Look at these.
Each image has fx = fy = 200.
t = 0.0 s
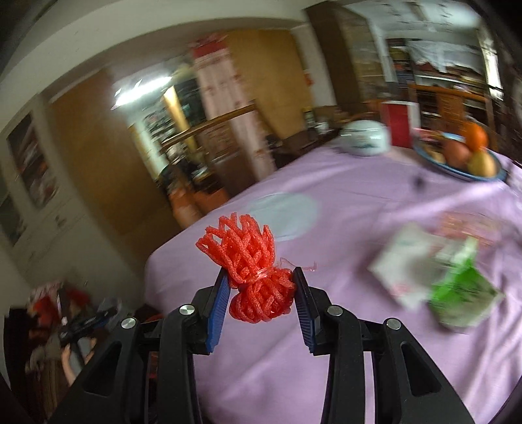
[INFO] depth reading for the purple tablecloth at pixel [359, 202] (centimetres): 33.9
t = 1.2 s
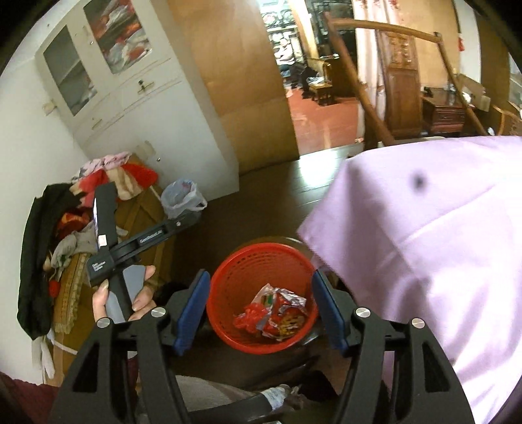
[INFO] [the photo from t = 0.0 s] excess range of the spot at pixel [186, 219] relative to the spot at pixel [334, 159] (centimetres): 213.5
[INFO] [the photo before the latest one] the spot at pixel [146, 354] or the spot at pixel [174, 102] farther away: spot at pixel [174, 102]
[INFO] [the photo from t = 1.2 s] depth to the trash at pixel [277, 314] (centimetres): 39.1
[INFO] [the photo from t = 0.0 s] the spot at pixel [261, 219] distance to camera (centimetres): 39.0
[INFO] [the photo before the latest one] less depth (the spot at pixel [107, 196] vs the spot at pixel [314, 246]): spot at pixel [314, 246]
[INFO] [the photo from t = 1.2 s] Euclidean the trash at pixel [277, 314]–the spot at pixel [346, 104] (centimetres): 289.5
